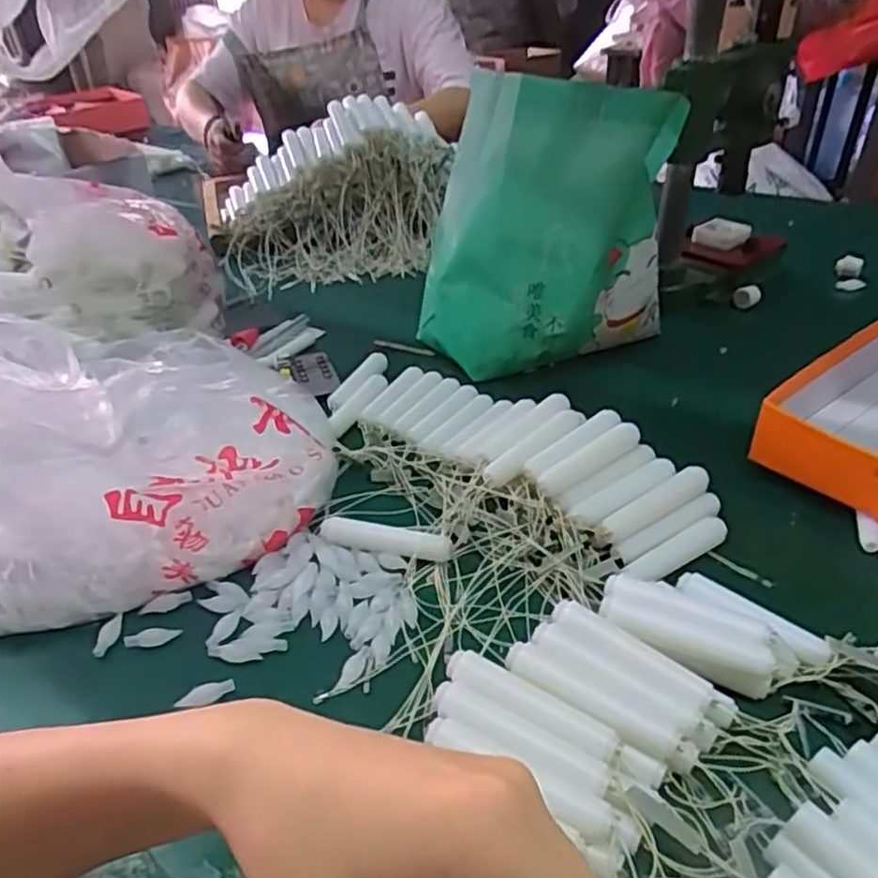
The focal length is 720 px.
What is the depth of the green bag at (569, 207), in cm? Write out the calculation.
Edges: (536, 75), (496, 379)
Physical size ≈ 27.0 cm
Size in pixels = sqrt((536 - 496)^2 + (379 - 75)^2) = 307 px
Depth = focal length * physical size / size in pixels = 720 * 27.0 / 307 = 63.3 cm
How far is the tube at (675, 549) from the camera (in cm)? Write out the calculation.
Edges: (632, 577), (725, 523)
Physical size ≈ 7.0 cm
Size in pixels = sqrt((725 - 632)^2 + (577 - 523)^2) = 108 px
Depth = focal length * physical size / size in pixels = 720 * 7.0 / 108 = 46.7 cm
